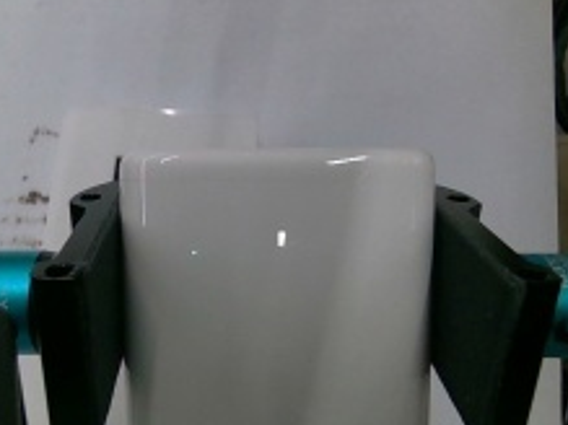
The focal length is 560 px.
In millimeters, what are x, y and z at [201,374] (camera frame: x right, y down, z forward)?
(-11, 21, 74)

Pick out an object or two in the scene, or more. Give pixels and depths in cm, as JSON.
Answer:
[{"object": "white USB charger", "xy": [273, 309], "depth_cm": 7.4}]

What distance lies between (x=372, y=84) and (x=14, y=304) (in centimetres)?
23.4

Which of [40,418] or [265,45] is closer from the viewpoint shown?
[40,418]

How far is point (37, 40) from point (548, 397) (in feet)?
0.952

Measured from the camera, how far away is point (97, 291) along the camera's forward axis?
0.205 ft

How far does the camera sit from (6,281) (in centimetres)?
6.5

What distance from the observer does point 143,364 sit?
0.241 ft

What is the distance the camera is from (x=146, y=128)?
23.7 centimetres

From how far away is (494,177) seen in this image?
265 mm

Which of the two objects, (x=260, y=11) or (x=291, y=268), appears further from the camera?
(x=260, y=11)

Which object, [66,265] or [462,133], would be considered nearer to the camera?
[66,265]

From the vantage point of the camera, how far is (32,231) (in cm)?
25.6

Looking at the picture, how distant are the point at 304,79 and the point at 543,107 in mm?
110

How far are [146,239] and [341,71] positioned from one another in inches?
8.70

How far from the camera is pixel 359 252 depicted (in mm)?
75

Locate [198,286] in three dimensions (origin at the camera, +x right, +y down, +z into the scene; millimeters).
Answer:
(-11, 10, 73)

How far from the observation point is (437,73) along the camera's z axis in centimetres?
27.7
